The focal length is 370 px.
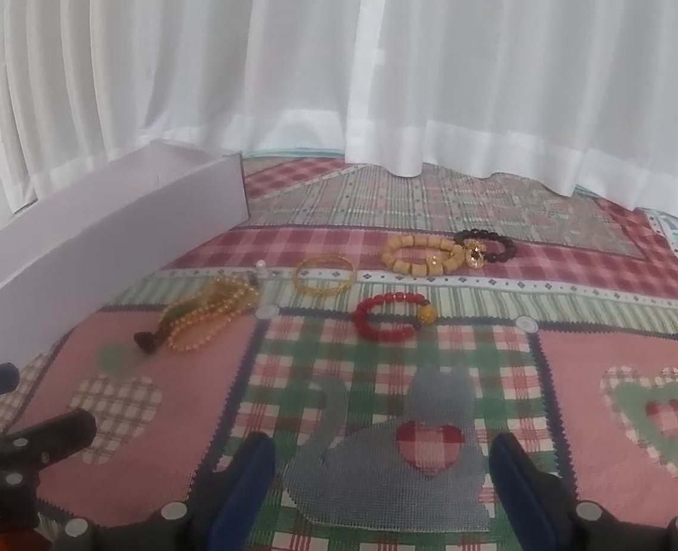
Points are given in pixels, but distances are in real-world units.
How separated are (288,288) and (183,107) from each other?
57.6 centimetres

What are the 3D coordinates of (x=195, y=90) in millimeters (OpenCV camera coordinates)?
(-301, -393, 655)

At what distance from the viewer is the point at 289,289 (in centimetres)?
37.5

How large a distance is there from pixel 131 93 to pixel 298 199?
56.7 centimetres

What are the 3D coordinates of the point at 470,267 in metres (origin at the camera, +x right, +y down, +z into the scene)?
(0.145, -0.011, 0.394)

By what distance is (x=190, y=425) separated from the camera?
24.6cm

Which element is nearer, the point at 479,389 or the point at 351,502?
the point at 351,502

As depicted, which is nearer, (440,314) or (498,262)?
(440,314)

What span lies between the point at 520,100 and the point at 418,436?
23.85 inches

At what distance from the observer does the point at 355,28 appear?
0.552m

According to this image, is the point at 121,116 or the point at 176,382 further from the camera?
the point at 121,116

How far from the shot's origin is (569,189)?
55.9 cm

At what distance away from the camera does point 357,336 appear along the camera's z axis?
1.036ft

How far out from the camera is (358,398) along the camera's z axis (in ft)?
0.860

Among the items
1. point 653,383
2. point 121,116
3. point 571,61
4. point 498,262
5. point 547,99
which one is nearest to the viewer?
point 653,383

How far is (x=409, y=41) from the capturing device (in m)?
0.493

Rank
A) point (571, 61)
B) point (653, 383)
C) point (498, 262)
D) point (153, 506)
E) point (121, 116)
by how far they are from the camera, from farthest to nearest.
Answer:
1. point (121, 116)
2. point (571, 61)
3. point (498, 262)
4. point (653, 383)
5. point (153, 506)

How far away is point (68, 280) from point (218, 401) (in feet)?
0.793

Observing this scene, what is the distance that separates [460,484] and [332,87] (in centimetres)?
70.5

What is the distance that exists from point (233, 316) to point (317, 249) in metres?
0.136

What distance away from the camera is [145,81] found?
0.661 m

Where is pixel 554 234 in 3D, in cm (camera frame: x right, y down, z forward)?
(30.2, -6.8, 45.8)

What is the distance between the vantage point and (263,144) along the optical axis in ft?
2.476
